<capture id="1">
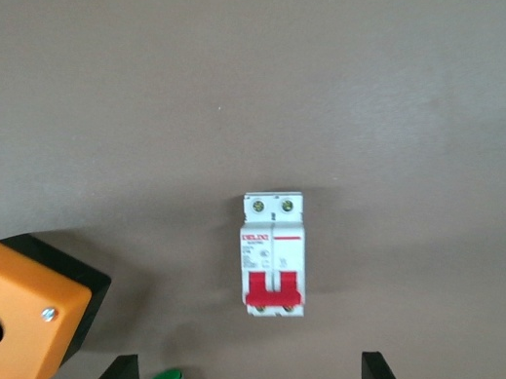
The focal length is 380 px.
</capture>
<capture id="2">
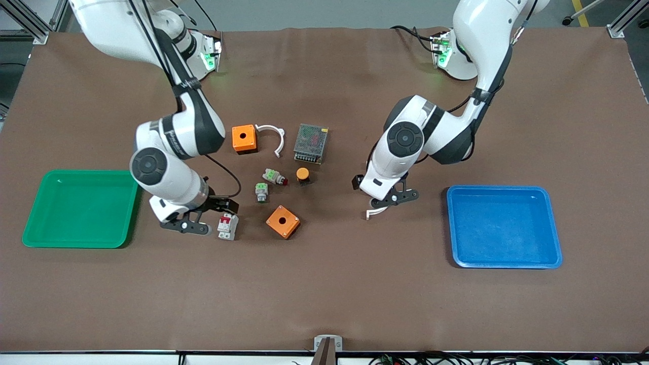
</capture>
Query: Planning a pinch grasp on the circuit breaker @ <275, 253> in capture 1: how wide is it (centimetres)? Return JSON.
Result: {"answer_cm": 3.6}
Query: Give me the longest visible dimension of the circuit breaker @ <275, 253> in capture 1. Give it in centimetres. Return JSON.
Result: {"answer_cm": 7.9}
